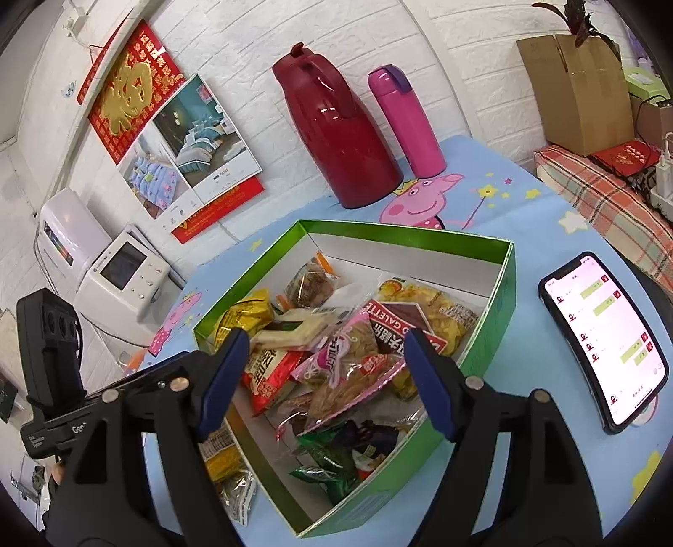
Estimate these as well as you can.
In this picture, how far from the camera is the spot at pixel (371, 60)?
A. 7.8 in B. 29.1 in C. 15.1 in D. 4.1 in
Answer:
C
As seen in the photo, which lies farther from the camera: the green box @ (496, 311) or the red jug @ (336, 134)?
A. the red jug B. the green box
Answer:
A
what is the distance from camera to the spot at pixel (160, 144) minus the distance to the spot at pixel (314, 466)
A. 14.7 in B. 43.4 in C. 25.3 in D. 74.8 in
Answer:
A
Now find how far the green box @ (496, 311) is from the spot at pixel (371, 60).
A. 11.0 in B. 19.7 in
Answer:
B
